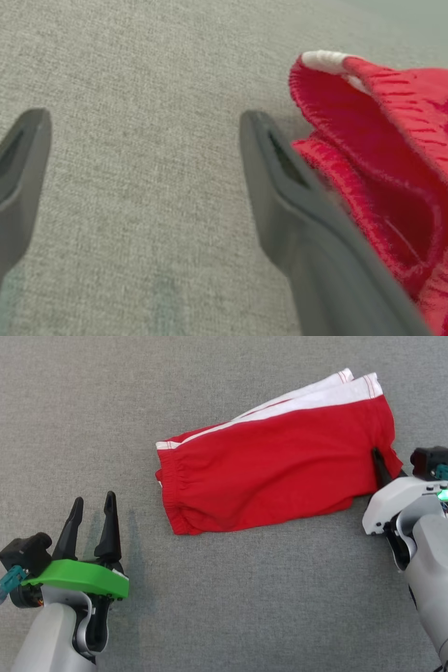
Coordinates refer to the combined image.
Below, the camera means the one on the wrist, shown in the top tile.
Which would the camera see as farther away: pixel column 165, row 34 or pixel column 398, row 59?
1: pixel column 165, row 34
2: pixel column 398, row 59
2
Is pixel column 4, row 82 less than 10 inches from the camera?
1: No
2: Yes
2
Pixel column 432, row 188 — depth? No need to be exact.
6 inches
What depth does the camera see pixel column 397, row 149 at?
1: 14 inches
2: 7 inches
3: 28 inches
2
Tell me which of pixel column 312, row 5 and pixel column 234, row 300 sits nearer to the lens.
1: pixel column 312, row 5
2: pixel column 234, row 300
2
How far is pixel column 398, row 59 from pixel column 165, row 34?
1: 5 inches
2: 7 inches
2
Estimate the true distance between pixel column 234, row 300 and pixel column 397, row 149.
1: 3 inches
2: 6 inches
3: 13 inches
4: 1 inch
1
